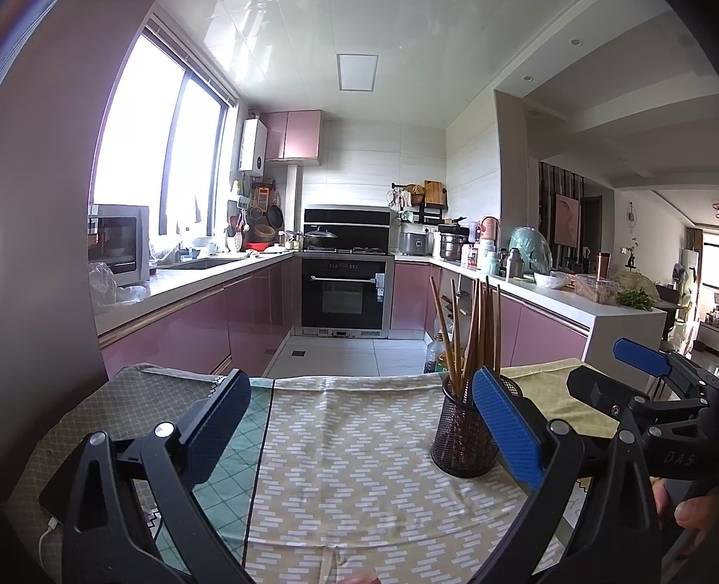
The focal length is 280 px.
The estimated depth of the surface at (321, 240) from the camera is 260.6 centimeters.
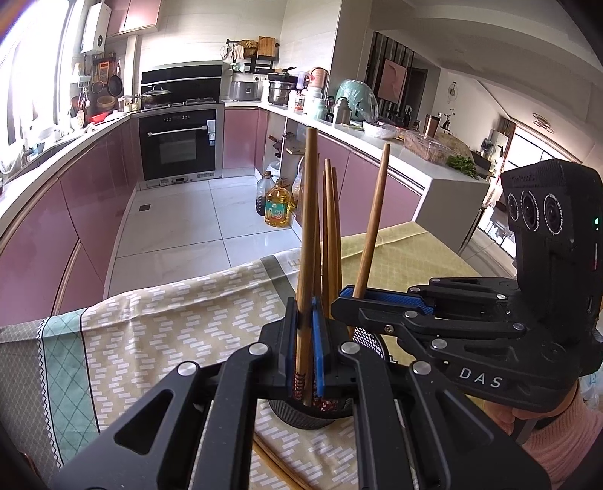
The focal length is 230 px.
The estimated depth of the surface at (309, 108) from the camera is 143.5 centimeters.
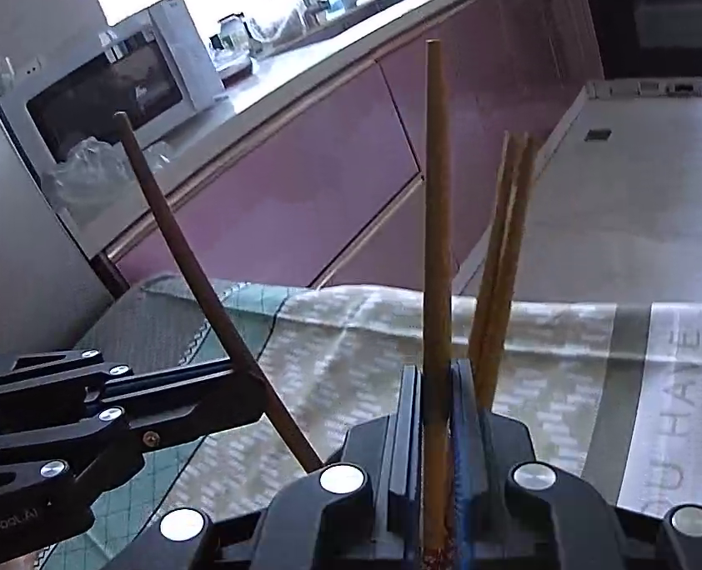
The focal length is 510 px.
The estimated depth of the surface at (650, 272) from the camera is 124.3 centimeters.
